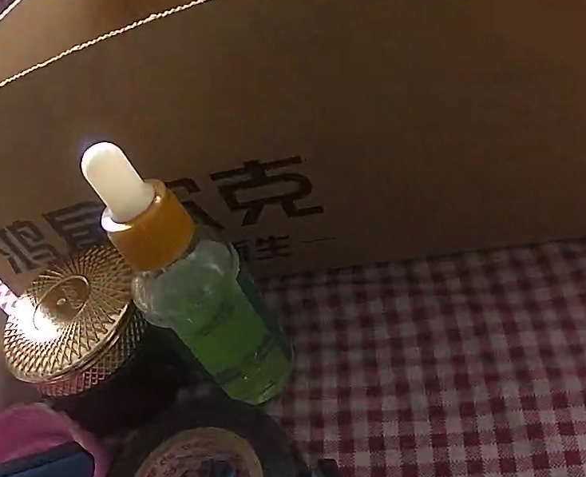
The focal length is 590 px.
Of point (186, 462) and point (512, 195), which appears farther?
point (512, 195)

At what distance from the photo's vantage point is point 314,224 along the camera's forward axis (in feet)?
0.623

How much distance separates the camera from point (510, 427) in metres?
0.145

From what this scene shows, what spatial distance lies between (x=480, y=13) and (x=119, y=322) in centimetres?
12.7

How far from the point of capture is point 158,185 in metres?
0.140

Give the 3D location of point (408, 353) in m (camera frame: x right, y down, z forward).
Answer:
(0.034, 0.033, 0.172)

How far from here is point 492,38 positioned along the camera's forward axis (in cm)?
13.3

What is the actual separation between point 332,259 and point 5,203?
117 millimetres

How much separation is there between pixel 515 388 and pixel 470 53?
0.290ft

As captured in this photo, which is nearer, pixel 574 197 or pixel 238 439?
pixel 238 439

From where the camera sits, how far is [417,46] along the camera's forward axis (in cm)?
13.8

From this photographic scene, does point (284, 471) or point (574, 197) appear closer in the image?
point (284, 471)

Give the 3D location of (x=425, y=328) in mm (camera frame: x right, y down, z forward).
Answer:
(40, 26, 175)

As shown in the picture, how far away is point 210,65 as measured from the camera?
149 mm

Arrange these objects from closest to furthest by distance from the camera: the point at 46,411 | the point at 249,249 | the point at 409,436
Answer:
the point at 409,436
the point at 46,411
the point at 249,249

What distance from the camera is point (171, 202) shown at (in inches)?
5.47

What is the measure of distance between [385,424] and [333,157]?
7.6cm

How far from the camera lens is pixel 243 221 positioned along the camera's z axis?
19.2 centimetres

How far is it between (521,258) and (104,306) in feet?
0.428

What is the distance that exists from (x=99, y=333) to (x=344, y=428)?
0.076 metres

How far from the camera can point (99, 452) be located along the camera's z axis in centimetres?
17.0

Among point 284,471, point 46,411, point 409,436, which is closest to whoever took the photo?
point 284,471

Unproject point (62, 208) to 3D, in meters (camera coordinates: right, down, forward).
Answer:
(-0.079, -0.012, 0.196)
